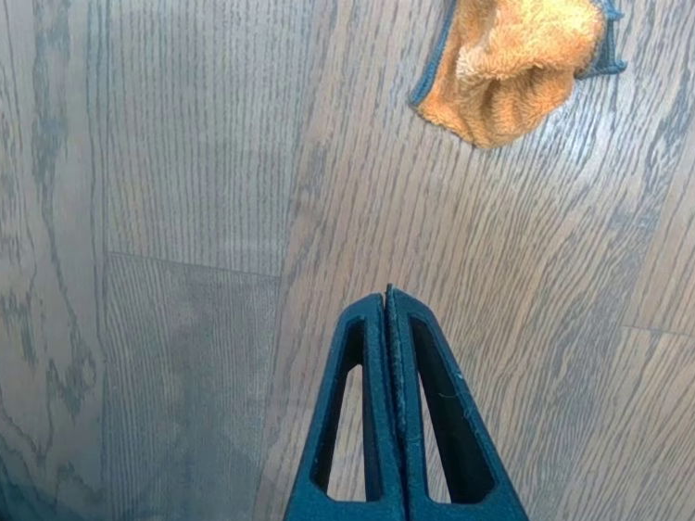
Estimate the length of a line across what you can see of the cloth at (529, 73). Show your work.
Physical size ≈ 11.0 cm
Endpoints: (424, 73), (602, 73)
Size in the image = 602 - 424 = 178 px
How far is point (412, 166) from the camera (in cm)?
40.2
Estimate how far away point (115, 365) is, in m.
0.463
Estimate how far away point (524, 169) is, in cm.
39.9
